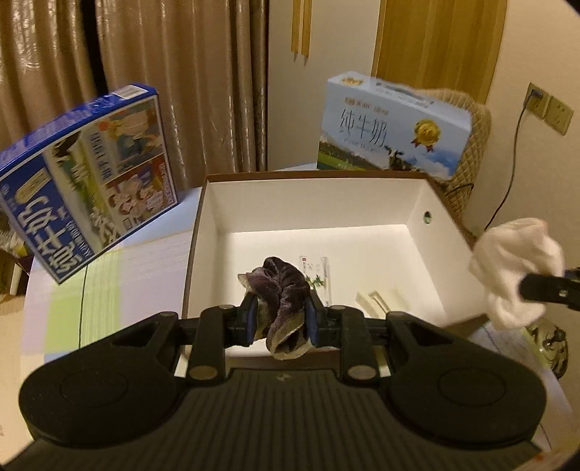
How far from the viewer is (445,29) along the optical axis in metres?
0.429

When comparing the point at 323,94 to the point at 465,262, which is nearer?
the point at 465,262

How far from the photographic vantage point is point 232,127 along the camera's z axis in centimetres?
127.1

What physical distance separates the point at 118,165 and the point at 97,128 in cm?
7.1

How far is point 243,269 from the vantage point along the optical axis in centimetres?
38.9

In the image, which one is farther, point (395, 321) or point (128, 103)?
point (128, 103)

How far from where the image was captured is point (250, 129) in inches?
50.89

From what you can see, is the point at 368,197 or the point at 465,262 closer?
the point at 465,262

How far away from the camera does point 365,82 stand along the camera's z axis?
44.1 cm

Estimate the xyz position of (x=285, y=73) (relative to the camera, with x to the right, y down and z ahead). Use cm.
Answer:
(1.0, -62.3, 94.4)

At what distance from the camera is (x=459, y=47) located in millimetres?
471

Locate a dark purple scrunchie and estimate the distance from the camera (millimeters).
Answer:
[281, 295], 130 millimeters

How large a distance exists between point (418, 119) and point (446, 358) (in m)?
0.432

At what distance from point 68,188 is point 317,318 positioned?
37.2 centimetres

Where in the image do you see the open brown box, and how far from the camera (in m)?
(417,203), 0.415 m

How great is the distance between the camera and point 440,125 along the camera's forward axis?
1.198 ft

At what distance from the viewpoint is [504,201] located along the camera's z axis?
0.672 m

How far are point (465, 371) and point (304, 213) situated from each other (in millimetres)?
374

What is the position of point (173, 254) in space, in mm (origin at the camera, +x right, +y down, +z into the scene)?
(-173, 39, 401)
